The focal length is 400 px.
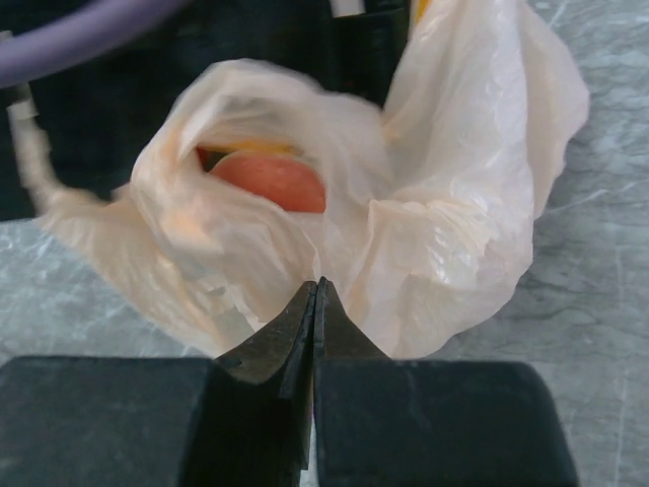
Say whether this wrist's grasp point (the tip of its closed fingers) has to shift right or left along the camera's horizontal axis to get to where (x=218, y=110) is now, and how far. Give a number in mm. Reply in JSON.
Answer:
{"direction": "left", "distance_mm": 37}

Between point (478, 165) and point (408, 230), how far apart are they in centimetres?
4.1

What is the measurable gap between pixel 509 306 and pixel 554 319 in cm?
2.4

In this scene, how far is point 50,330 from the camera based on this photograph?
36.2cm

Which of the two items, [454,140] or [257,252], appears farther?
[454,140]

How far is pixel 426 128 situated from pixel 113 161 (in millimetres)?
131

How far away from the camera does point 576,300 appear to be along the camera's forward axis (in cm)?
22.6

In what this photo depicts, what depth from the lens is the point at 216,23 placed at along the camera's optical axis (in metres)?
0.14

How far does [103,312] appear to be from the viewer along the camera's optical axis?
0.34 meters

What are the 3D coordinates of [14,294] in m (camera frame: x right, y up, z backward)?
(-0.313, -0.052, -0.387)

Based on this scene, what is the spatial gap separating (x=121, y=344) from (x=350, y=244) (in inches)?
9.97

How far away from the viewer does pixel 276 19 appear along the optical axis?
0.503 feet

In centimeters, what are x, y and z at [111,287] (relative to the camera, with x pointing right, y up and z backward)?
(-19.4, -4.0, -34.6)

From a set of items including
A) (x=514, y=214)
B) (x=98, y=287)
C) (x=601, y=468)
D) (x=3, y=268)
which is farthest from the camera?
(x=3, y=268)

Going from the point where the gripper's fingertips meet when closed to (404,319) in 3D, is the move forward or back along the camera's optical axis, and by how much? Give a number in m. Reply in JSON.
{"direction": "forward", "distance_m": 0.027}

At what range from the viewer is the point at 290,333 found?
3.67 inches

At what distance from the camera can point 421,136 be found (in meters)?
0.18

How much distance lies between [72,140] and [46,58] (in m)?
0.04

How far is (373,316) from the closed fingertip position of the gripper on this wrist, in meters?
0.04

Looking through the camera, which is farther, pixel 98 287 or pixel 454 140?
pixel 98 287

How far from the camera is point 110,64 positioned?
0.391 ft

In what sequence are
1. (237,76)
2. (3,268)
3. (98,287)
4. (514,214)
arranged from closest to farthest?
(237,76) < (514,214) < (98,287) < (3,268)

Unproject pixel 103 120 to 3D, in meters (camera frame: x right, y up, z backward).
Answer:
(-0.075, 0.040, -0.129)

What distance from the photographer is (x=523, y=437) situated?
0.03 m

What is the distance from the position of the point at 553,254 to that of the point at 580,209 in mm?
31

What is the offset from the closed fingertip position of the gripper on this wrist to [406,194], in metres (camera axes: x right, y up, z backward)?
(0.038, 0.040, -0.029)

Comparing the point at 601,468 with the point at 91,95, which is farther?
the point at 601,468
